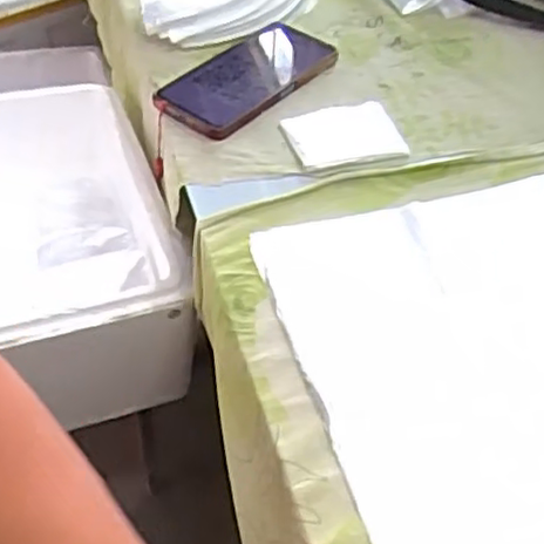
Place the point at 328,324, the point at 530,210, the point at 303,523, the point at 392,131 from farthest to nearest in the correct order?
the point at 392,131, the point at 530,210, the point at 328,324, the point at 303,523

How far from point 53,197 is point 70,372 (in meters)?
0.209

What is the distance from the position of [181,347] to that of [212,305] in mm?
134

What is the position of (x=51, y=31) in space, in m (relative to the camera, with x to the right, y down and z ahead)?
(-0.438, -0.478, 1.510)

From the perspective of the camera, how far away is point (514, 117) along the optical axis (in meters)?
0.632

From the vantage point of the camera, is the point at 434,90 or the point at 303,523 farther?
the point at 434,90

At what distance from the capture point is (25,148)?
734mm

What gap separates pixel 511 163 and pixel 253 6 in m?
0.288

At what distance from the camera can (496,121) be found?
629 millimetres

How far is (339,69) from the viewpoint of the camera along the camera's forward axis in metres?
0.681

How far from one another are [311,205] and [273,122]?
0.107m

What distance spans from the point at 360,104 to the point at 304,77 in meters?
0.060

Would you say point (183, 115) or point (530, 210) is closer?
point (530, 210)

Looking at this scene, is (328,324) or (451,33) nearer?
(328,324)

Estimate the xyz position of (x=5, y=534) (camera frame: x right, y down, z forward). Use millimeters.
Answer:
(-101, 99, 304)

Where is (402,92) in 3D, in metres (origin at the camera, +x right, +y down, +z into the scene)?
(0.115, -0.158, 0.666)

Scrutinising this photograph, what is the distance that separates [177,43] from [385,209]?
10.95 inches

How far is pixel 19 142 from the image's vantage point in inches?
28.88

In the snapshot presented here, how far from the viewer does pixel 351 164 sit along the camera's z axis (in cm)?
58.6

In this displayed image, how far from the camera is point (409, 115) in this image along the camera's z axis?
64.2cm

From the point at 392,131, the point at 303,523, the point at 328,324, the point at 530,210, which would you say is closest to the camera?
the point at 303,523

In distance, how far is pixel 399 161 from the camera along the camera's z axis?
0.591 metres

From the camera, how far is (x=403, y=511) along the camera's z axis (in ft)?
1.390
